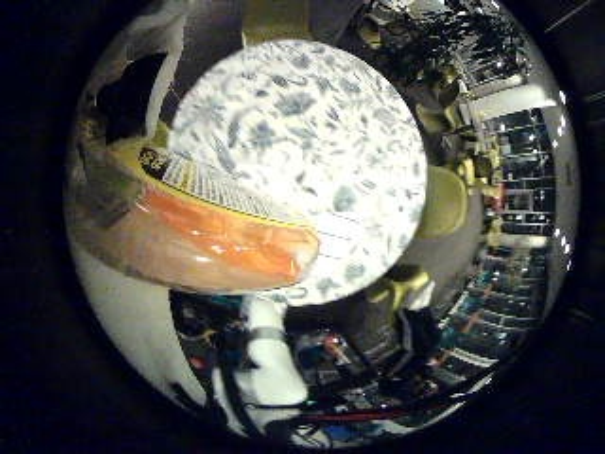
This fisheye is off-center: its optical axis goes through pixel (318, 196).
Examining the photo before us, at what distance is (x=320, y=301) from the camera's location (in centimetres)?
36.7

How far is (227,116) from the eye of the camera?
0.299 m

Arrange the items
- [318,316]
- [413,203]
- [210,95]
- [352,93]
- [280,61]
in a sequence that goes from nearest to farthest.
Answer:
[210,95] < [280,61] < [352,93] < [413,203] < [318,316]

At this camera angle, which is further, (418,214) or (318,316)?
(318,316)

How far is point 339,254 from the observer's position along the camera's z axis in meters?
0.361

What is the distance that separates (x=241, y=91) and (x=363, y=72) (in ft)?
1.603

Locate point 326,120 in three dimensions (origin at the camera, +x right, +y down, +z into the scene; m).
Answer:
(0.012, -0.207, 0.399)

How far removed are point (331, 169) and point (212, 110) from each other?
0.369 metres

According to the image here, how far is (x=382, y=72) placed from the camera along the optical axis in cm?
128.9

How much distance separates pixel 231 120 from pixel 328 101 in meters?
0.289

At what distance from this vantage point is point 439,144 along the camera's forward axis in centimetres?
211.4

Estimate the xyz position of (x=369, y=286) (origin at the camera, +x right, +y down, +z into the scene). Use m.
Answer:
(0.580, 1.182, 1.469)

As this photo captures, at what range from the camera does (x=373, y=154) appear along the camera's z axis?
0.456m

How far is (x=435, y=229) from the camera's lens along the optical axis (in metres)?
0.701

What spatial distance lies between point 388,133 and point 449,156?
2.948m

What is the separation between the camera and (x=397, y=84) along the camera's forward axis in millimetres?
1298

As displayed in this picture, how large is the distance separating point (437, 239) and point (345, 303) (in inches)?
77.03

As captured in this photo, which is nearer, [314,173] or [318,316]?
[314,173]

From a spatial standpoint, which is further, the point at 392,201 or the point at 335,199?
the point at 392,201

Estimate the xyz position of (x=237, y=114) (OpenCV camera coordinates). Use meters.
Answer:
(-0.220, -0.195, 0.308)

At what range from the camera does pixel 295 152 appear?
0.362 metres

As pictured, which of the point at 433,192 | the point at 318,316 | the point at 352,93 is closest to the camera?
the point at 352,93

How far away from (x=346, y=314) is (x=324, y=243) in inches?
69.20
